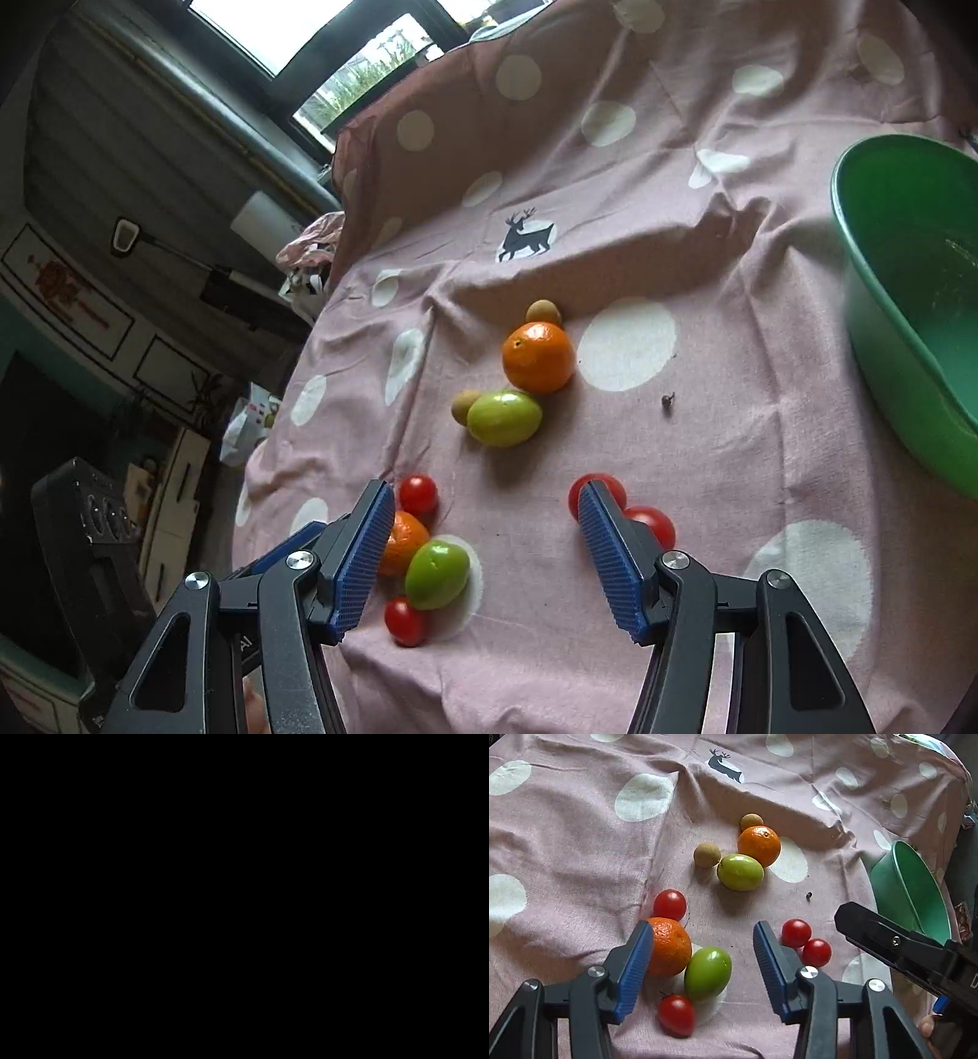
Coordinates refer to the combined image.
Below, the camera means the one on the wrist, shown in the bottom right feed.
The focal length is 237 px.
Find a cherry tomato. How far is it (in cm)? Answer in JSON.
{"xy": [669, 905], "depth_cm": 17.5}
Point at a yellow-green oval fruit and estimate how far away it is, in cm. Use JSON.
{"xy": [739, 872], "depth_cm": 21.0}
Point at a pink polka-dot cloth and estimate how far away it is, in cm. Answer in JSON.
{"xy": [559, 830], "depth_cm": 20.0}
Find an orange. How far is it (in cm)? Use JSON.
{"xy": [667, 946], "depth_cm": 14.2}
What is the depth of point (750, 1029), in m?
0.155
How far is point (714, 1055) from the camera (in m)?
0.114
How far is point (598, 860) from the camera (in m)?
0.185
